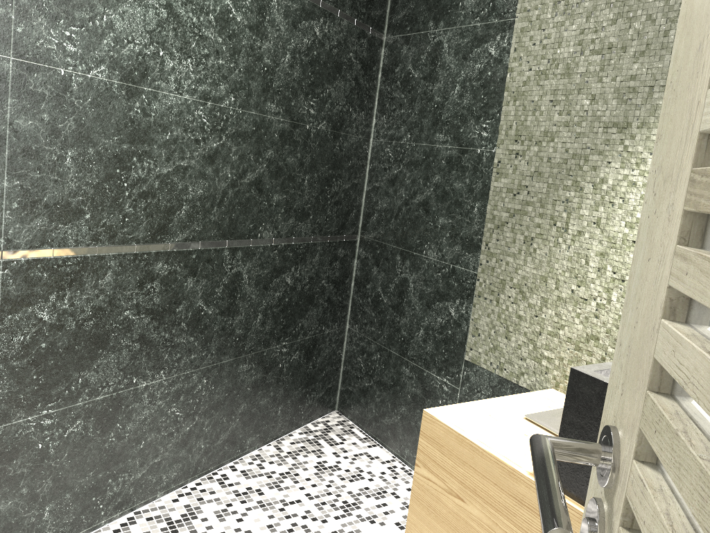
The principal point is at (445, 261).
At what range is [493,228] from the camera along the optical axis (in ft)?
8.72

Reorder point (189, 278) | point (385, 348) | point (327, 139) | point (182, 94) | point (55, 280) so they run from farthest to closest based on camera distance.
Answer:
point (385, 348)
point (327, 139)
point (189, 278)
point (182, 94)
point (55, 280)

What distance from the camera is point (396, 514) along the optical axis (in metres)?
2.66

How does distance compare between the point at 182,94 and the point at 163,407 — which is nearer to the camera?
the point at 182,94

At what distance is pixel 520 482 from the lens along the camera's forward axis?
1636 mm

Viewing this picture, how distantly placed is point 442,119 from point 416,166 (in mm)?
292

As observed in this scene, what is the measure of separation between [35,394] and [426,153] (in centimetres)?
191

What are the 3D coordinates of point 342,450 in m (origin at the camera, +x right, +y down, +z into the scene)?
(-0.54, 0.99, 3.18)

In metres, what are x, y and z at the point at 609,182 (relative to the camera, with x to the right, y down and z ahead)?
(0.59, -0.29, 2.20)

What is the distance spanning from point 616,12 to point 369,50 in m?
1.50

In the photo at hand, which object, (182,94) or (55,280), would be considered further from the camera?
(182,94)

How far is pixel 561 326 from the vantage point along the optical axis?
235 centimetres

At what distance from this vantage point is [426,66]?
121 inches

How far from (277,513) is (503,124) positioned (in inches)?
75.0

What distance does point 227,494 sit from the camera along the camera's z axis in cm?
261

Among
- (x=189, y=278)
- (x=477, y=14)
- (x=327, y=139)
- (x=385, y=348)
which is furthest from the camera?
(x=385, y=348)

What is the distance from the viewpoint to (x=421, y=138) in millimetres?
3082

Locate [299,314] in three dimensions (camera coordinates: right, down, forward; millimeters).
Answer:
(-759, 270, 3147)

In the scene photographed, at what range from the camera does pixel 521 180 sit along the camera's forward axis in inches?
99.8

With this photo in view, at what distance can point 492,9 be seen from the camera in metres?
2.71

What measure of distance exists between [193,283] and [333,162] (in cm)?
103

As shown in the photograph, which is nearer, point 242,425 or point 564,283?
point 564,283

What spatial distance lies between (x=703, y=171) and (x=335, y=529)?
94.7 inches
